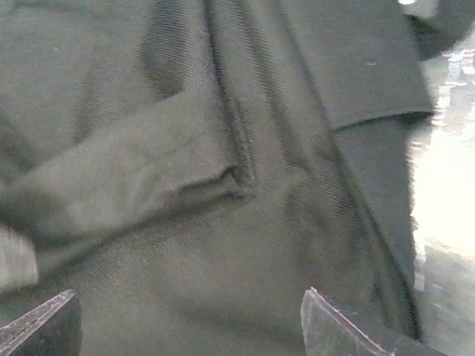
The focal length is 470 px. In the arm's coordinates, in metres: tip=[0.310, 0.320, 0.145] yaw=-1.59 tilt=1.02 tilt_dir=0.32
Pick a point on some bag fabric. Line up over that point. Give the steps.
Bag fabric: pixel (177, 110)
Spot straight below the gripper: (241, 287)
Offset right in the picture ≈ -0.020 m
Offset up in the picture ≈ 0.075 m
Picture right, in the arm's axes = (cos(yaw), sin(yaw)) = (cos(-1.59), sin(-1.59)) = (-0.019, -1.000)
Picture up, in the arm's axes = (-sin(yaw), cos(yaw)) = (1.000, -0.019)
Move = offset right × picture right + offset up × picture up = -0.020 × (-0.019, -1.000) + 0.075 × (1.000, -0.019) = (0.075, 0.019) m
New position = tip + move = (0.310, 0.320) + (0.075, 0.019) = (0.385, 0.339) m
Distance to move = √(0.075² + 0.019²) = 0.077 m
Lined up already (within 0.02 m)? 0.077 ≥ 0.02, so no
